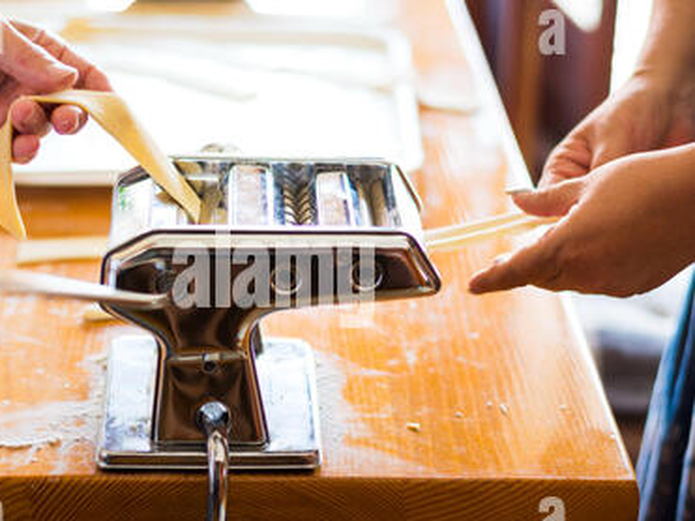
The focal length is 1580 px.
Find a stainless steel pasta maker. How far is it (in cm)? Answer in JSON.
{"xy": [229, 300], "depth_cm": 85.5}
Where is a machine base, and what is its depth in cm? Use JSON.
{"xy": [276, 398], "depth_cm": 94.9}
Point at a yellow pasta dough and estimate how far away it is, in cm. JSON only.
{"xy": [113, 126], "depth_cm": 91.1}
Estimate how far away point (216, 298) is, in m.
0.855
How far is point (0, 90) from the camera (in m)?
1.109
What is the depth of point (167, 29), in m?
1.408
